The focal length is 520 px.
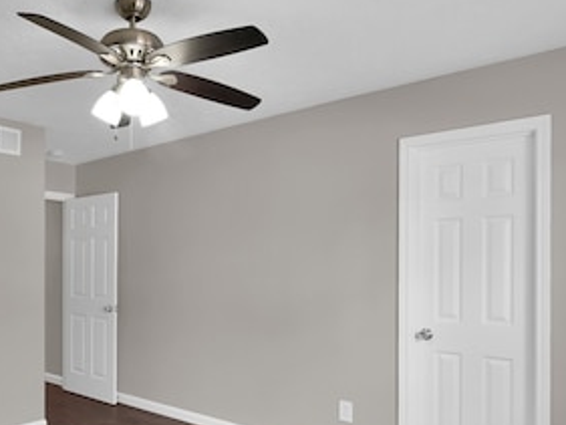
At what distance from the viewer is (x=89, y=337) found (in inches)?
193

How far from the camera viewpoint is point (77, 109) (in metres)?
3.57

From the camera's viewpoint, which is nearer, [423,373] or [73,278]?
[423,373]

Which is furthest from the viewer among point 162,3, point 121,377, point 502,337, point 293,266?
point 121,377

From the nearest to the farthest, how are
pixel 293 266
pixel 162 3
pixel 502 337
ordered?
pixel 162 3 → pixel 502 337 → pixel 293 266

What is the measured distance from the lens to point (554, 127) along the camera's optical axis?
320 cm

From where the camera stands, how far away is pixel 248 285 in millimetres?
4119

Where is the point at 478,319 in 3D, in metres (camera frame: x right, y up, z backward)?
(1.06, -0.64, -3.33)

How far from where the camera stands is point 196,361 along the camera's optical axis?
4310 mm

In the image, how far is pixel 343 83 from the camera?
353cm

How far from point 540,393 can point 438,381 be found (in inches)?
21.0

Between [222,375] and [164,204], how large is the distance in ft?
5.28

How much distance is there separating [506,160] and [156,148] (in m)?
2.78

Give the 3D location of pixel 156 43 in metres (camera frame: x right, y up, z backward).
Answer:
(-0.52, 0.67, -2.10)

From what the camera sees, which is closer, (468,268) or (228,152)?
(468,268)

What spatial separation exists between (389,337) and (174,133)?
2361mm

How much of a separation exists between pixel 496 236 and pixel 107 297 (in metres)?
3.28

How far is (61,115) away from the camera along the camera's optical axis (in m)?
3.69

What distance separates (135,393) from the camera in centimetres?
463

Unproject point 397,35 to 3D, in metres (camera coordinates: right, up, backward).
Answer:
(0.50, 0.84, -2.89)

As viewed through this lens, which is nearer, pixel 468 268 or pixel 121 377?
pixel 468 268

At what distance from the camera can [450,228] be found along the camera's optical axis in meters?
3.46

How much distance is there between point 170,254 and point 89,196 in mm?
1249
